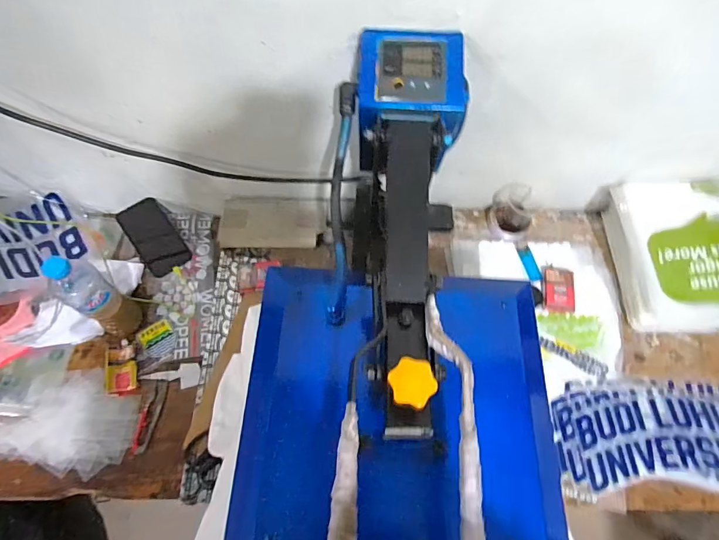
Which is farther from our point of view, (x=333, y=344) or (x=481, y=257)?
(x=481, y=257)

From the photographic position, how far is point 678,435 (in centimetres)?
68.3

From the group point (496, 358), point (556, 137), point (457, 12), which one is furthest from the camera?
point (556, 137)

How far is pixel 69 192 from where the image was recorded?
861 mm

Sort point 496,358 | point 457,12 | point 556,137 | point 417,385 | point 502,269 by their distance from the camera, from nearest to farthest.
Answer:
point 417,385
point 496,358
point 457,12
point 556,137
point 502,269

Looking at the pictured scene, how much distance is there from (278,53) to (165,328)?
1.715 ft

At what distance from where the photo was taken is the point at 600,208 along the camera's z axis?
85.8 cm

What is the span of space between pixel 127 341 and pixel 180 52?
1.637 ft

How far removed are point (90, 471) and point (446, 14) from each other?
0.909 m

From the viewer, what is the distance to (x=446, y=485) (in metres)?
0.417

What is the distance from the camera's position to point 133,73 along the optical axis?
640 mm

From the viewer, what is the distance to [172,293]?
0.826 m

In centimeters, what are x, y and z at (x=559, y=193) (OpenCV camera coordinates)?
(38.5, -14.7, 81.4)

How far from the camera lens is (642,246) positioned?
742mm

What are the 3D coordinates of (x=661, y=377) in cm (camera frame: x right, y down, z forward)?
(51.9, 18.4, 72.8)

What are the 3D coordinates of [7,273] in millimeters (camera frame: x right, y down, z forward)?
(-619, 6, 746)

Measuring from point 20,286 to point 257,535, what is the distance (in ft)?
2.099

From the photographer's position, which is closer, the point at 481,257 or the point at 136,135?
the point at 136,135

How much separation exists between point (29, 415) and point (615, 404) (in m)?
0.983

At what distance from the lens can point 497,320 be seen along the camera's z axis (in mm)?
543

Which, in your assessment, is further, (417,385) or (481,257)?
(481,257)

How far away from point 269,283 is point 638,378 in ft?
2.098

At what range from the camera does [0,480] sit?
2.221 ft
